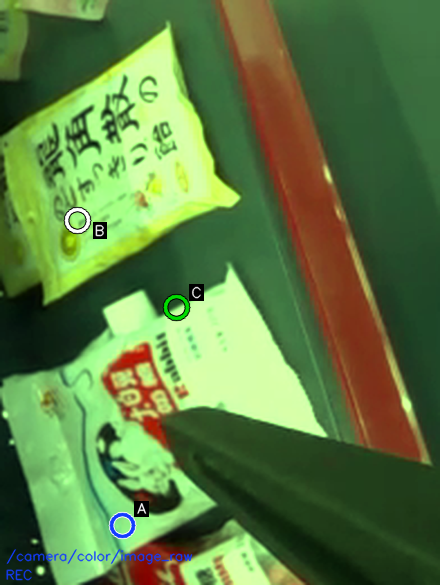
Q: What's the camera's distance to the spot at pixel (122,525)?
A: 49.5 cm
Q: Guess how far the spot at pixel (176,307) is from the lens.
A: 50.3 cm
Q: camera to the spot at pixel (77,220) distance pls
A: 52.2 cm
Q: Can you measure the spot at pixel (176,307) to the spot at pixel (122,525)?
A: 14.0 cm
